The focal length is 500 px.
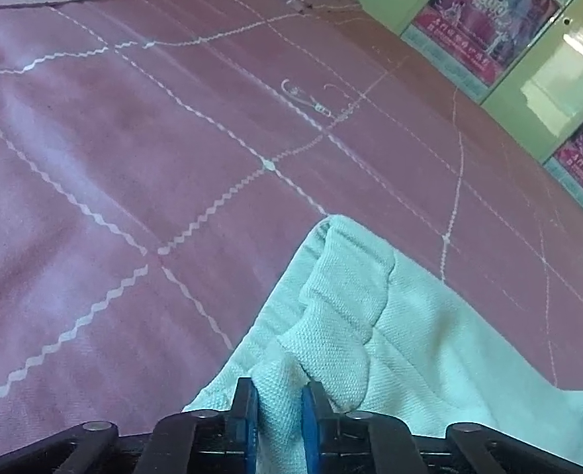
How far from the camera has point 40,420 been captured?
0.423 feet

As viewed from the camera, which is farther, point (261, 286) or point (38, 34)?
point (38, 34)

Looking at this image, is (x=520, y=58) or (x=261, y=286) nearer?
(x=261, y=286)

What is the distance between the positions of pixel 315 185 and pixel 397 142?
21.6 cm

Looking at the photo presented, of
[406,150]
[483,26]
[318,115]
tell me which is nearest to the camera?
[318,115]

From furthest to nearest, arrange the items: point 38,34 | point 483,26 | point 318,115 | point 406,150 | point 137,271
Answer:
point 483,26 → point 406,150 → point 318,115 → point 38,34 → point 137,271

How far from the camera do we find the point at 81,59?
0.296 meters

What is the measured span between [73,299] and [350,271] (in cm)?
12.0

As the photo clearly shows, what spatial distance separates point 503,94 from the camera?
1723 millimetres

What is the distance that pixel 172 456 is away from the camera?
82 mm

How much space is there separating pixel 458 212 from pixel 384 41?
27.01 inches

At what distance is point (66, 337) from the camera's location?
0.156 m

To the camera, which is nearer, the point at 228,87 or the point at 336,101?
the point at 228,87

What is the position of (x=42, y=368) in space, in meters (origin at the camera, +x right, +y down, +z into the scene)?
(-0.080, 0.041, 0.143)

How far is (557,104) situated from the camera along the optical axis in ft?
5.484

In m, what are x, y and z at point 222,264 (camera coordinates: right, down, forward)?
(-0.032, 0.013, 0.232)

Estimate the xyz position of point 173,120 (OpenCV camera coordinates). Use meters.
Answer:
(-0.074, -0.075, 0.305)

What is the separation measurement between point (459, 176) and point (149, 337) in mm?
490

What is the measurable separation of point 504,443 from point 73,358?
133 millimetres

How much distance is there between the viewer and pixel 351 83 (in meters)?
0.580

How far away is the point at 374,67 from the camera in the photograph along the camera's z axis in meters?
0.704

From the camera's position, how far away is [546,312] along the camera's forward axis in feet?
1.554

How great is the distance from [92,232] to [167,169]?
0.074m
